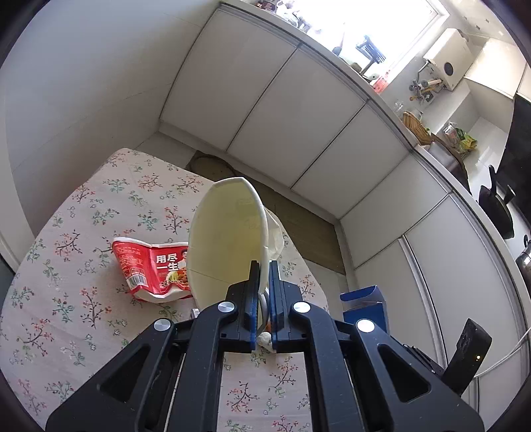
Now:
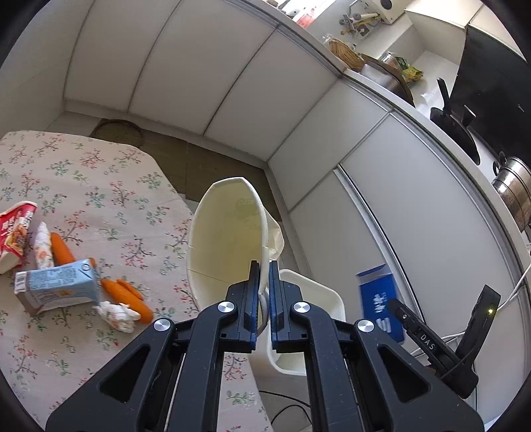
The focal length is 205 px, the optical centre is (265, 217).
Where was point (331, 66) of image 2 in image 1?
[404, 140]
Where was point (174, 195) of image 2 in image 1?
[297, 254]
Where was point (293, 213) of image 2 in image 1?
[358, 271]
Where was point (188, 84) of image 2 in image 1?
[286, 141]
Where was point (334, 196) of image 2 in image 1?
[395, 261]
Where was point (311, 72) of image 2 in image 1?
[388, 146]
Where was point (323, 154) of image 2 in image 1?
[391, 223]
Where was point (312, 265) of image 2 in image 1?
hidden
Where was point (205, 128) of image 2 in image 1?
[294, 182]
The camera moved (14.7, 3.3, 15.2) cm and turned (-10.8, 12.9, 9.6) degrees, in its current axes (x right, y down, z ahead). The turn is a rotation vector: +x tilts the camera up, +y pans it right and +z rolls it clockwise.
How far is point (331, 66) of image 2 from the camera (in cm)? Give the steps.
Match in image 1: (404, 140)
Lens distortion: too large to triangulate
Estimated depth ≈ 72.9 cm
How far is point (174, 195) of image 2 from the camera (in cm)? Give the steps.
Match in image 1: (297, 254)
Lens distortion: too large to triangulate
Estimated depth ≈ 36.9 cm
